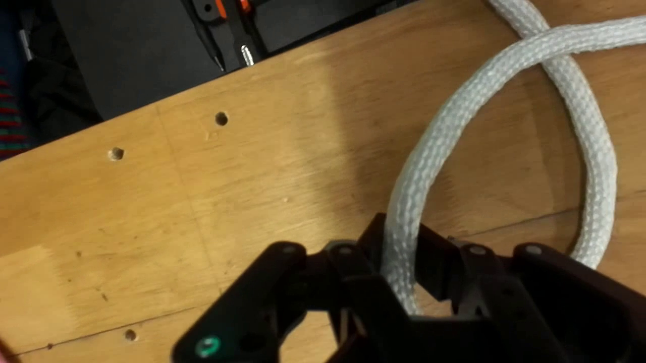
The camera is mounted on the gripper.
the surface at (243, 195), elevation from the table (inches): 0.0
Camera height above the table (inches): 9.2
